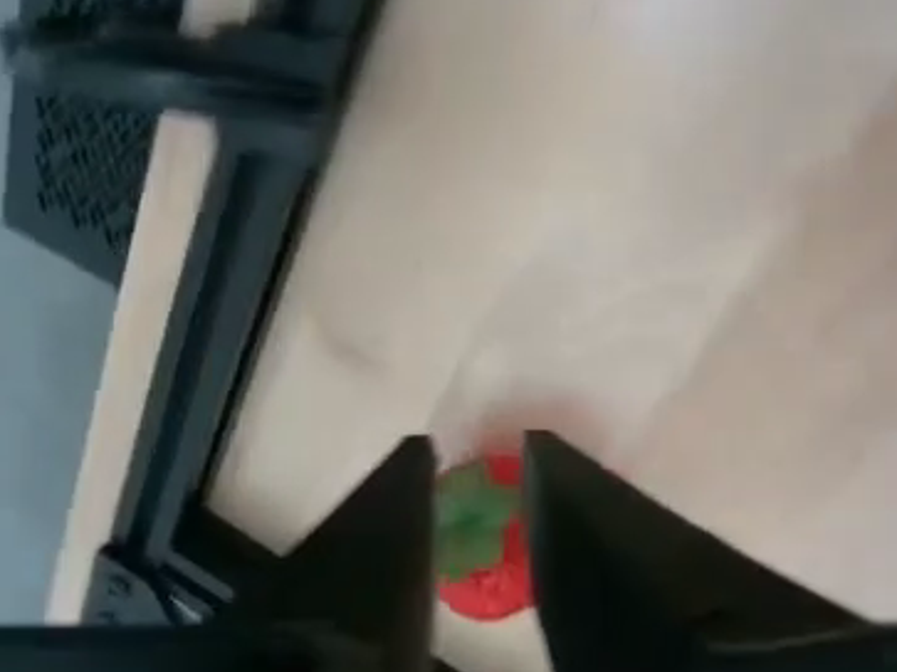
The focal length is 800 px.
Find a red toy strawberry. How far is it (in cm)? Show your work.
Pixel: (480, 547)
Edges: (473, 464), (488, 619)
Apparent size = √((488 - 473)² + (619 - 464)²) = 156 px
Real size ≈ 3.7 cm
Distance = focal length × real size / apparent size = 800 × 3.7 / 156 = 19.0 cm
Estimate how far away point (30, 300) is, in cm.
142.2
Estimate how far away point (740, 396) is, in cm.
17.7
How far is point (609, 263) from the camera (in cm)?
17.6
